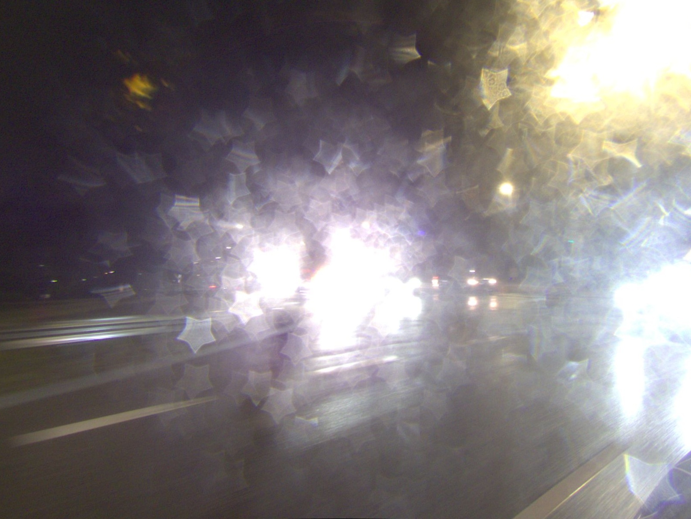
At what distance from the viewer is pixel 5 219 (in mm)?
50470

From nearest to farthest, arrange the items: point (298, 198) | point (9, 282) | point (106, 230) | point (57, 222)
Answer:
point (298, 198) < point (9, 282) < point (57, 222) < point (106, 230)

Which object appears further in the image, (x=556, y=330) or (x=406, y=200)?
(x=406, y=200)

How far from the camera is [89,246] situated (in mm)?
63244

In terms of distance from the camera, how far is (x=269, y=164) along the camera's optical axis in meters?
16.5

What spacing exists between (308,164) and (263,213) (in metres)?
2.54

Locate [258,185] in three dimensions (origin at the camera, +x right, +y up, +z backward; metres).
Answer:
(-3.36, 2.72, -16.44)

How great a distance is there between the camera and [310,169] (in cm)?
1670

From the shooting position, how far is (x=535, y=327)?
9.37 meters

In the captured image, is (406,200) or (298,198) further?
(406,200)

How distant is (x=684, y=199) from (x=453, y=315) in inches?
1607

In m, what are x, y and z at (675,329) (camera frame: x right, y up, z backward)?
(6.64, -1.35, -8.68)

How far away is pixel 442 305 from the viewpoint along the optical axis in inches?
586

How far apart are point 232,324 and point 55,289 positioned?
67.7 meters

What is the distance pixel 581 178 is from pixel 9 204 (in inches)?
2519

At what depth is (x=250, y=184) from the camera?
16085mm

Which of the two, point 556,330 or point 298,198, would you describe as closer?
point 556,330

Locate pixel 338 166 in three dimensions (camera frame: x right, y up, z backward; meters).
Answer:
(-0.25, 3.48, -16.62)

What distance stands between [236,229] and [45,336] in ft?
171

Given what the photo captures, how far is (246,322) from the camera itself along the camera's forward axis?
348 inches

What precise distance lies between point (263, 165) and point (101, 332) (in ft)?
37.6

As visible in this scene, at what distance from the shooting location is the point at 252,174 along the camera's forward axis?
16380mm

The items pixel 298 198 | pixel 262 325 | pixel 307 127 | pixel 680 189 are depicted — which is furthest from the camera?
pixel 680 189
